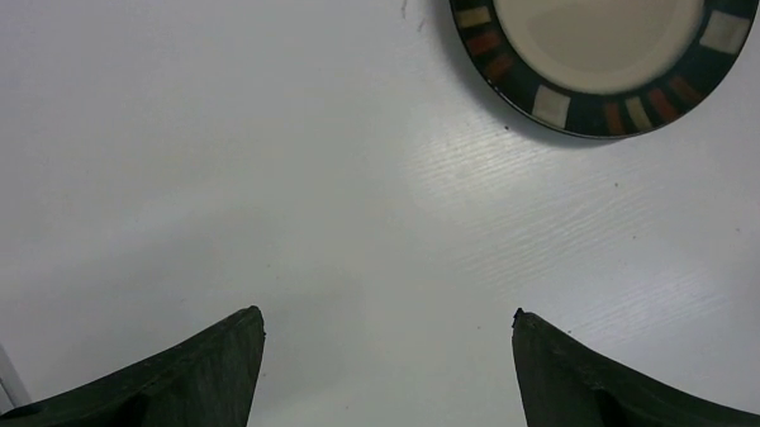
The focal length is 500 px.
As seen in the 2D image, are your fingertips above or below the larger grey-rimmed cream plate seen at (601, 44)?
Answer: Below.
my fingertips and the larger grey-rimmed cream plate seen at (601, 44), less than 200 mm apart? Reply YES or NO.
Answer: NO.
